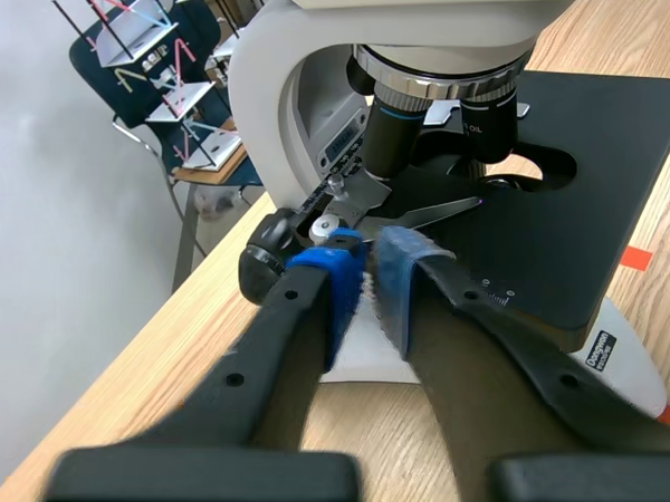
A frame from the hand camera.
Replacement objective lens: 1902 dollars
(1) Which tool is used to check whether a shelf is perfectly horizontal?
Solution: A spirit level
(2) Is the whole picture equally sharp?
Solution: No, the nearest parts at the bottom are blurry while the middle of the scene is sharper.
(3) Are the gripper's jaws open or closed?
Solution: Closed or nearly closed
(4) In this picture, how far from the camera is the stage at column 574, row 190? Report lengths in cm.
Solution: The stage at column 574, row 190 sits about 17.3 centimetres away.
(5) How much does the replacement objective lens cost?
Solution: 1902 dollars
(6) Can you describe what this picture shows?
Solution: A dark gripper with blue-wrapped tips reaches toward a microscope standing on a light wooden table, with a chair in the background.
